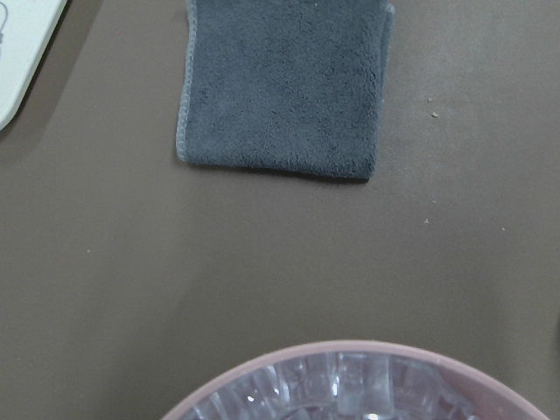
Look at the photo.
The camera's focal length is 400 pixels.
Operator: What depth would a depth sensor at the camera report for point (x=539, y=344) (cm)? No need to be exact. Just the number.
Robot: 24
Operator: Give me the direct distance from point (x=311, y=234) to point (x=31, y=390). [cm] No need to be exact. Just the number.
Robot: 19
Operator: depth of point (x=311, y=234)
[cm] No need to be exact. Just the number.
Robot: 25
